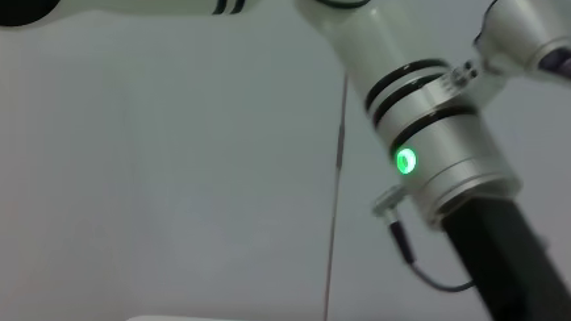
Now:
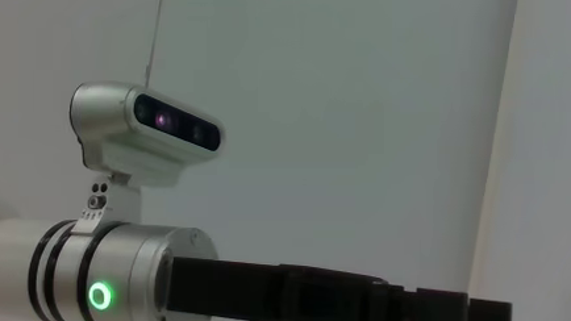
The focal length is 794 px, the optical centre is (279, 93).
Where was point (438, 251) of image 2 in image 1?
out of view
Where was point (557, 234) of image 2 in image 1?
out of view
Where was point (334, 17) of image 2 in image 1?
out of view
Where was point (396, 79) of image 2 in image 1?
out of view
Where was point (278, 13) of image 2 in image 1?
out of view
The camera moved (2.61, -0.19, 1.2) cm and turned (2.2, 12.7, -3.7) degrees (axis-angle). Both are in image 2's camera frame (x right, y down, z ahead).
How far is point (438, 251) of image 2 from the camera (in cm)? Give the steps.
Same point in image 1: out of view, so can't triangulate
Estimated depth: about 86.6 cm
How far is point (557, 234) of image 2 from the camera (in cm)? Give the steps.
Same point in image 1: out of view, so can't triangulate
Estimated depth: about 73.4 cm
